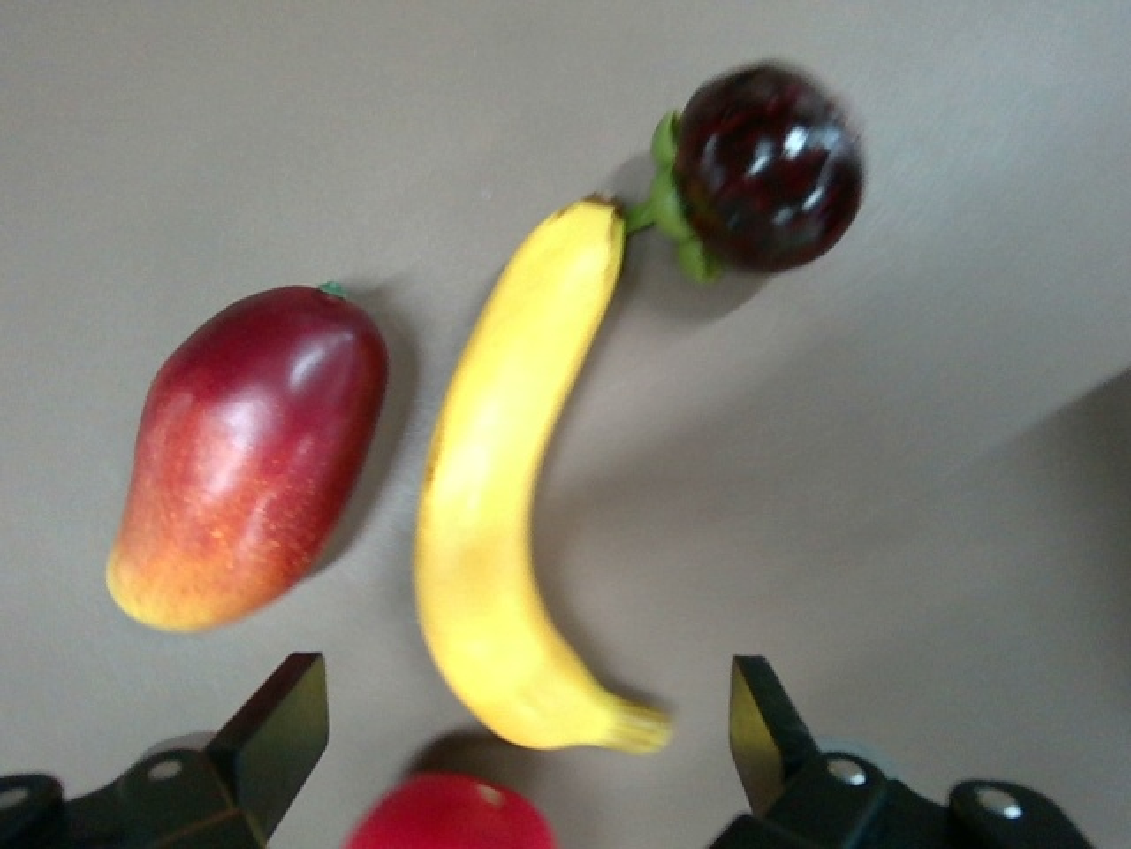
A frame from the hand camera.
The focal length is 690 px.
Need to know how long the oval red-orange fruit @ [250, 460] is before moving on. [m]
0.11 m

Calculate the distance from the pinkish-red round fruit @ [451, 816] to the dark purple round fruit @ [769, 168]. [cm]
21 cm

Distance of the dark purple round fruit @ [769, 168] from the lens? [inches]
7 in

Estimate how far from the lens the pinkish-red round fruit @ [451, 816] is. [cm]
21 cm

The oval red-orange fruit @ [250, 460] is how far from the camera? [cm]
19 cm

